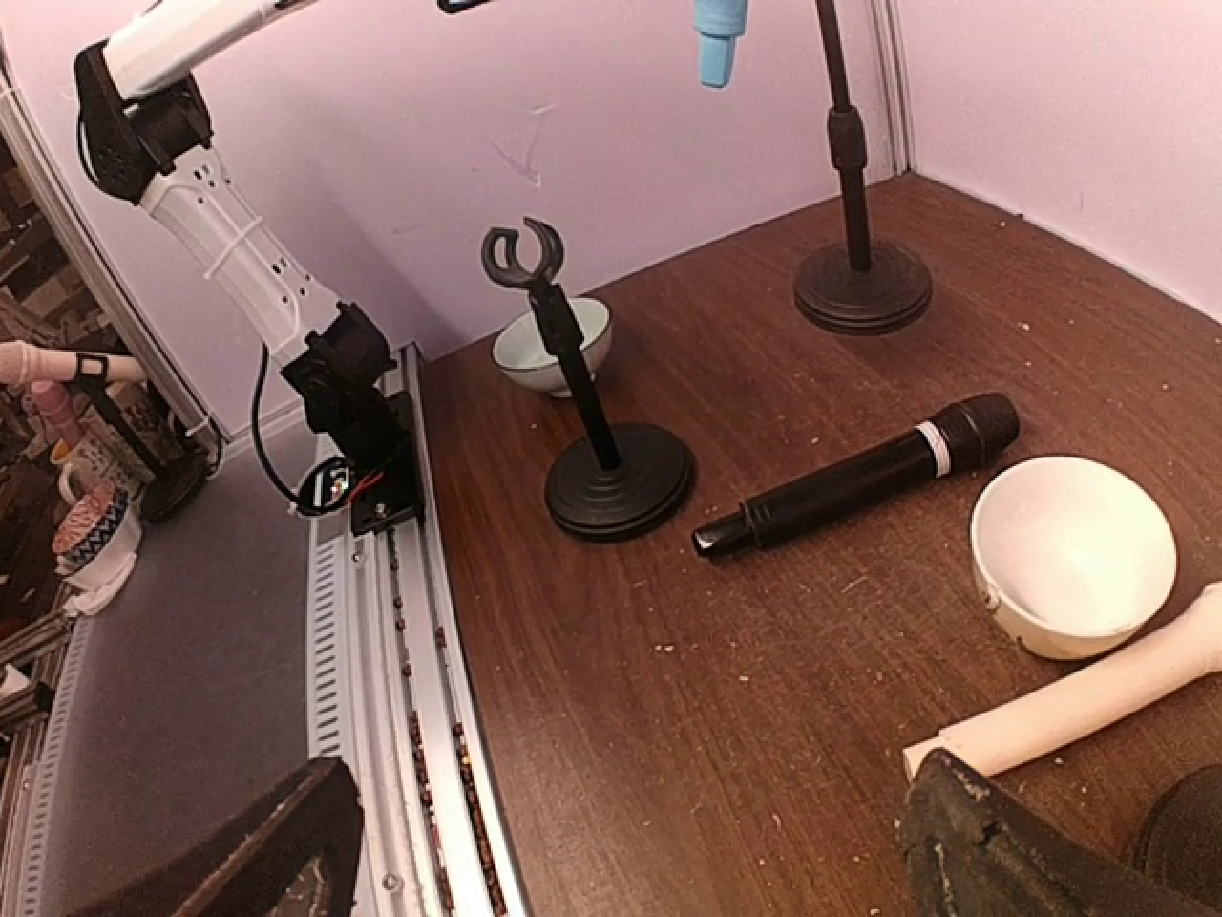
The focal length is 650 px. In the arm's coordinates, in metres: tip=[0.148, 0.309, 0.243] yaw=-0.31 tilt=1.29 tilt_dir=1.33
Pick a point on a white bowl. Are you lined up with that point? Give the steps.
White bowl: at (1072, 543)
Where the gripper would land, going straight down: below the image
Gap right in the image ≈ 0.214 m
Gap up in the image ≈ 0.167 m
Image right, in the arm's axes = (cos(yaw), sin(yaw)) = (cos(-0.31), sin(-0.31)) = (0.952, -0.305)
Image up, in the arm's axes = (-sin(yaw), cos(yaw)) = (0.305, 0.952)
Move = gap right × image right + gap up × image up = 0.214 × (0.952, -0.305) + 0.167 × (0.305, 0.952) = (0.255, 0.094) m
New position = tip + move = (0.148, 0.309) + (0.255, 0.094) = (0.403, 0.403) m
Length of the move = √(0.255² + 0.094²) = 0.272 m
Lined up (within 0.02 m)? 0.272 ≥ 0.02, so no
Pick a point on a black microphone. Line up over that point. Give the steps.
Black microphone: at (969, 430)
Where the gripper would land, going straight down: below the image
Gap right in the image ≈ 0.182 m
Gap up in the image ≈ 0.262 m
Image right, in the arm's axes = (cos(yaw), sin(yaw)) = (cos(-0.31), sin(-0.31)) = (0.952, -0.305)
Image up, in the arm's axes = (-sin(yaw), cos(yaw)) = (0.305, 0.952)
Move = gap right × image right + gap up × image up = 0.182 × (0.952, -0.305) + 0.262 × (0.305, 0.952) = (0.253, 0.194) m
New position = tip + move = (0.148, 0.309) + (0.253, 0.194) = (0.401, 0.503) m
Length of the move = √(0.253² + 0.194²) = 0.319 m
Lined up before moving (within 0.02 m)? 0.319 ≥ 0.02, so no
